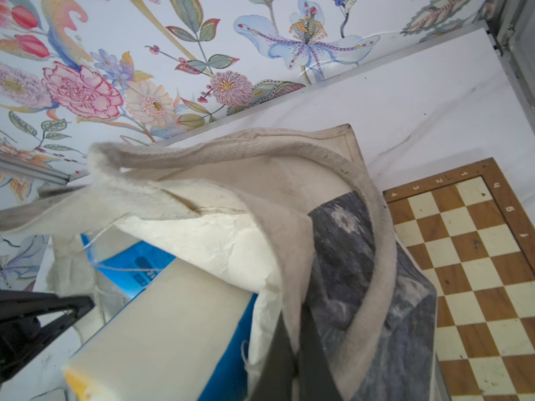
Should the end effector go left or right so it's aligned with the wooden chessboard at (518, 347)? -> right
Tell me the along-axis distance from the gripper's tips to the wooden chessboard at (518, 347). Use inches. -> 2.4
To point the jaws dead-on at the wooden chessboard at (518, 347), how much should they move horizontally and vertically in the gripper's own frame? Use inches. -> 7.8 to the right, then 4.6 down
